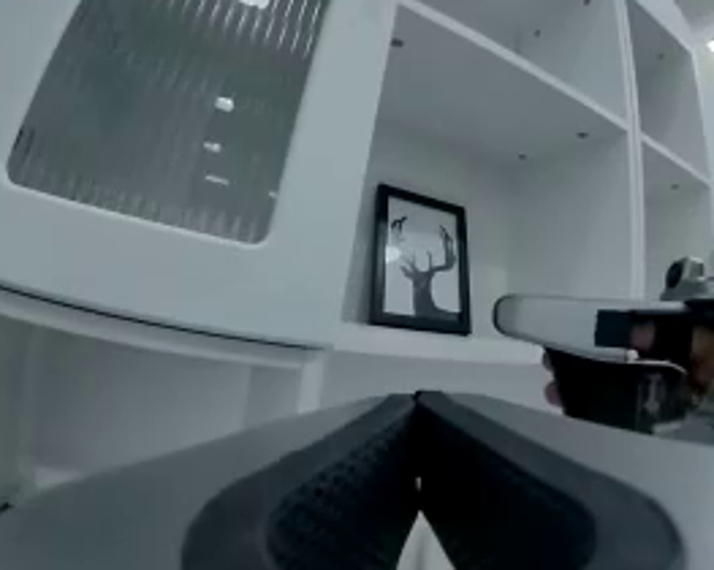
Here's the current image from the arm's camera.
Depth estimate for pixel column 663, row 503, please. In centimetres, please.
5.6cm
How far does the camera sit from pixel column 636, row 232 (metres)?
0.466m
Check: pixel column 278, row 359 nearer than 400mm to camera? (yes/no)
yes
